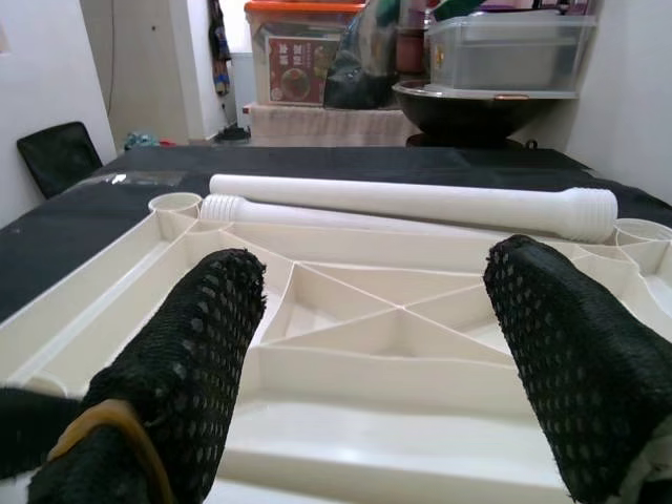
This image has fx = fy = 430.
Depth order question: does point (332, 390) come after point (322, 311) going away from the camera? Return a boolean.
false
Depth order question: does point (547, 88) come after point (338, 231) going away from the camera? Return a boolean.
true
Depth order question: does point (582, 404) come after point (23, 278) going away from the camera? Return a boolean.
false
